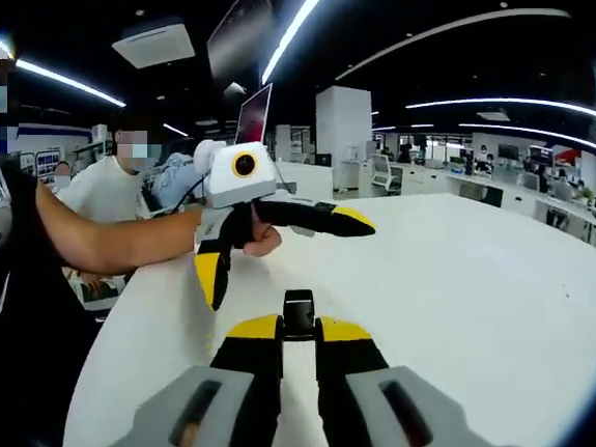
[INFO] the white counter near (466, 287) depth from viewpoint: 0.220 meters.
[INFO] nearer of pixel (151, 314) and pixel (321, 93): Pixel (151, 314).
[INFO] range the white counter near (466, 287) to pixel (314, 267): 0.226 meters.
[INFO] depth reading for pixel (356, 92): 4.341 meters.
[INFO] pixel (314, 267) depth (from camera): 0.313 meters.
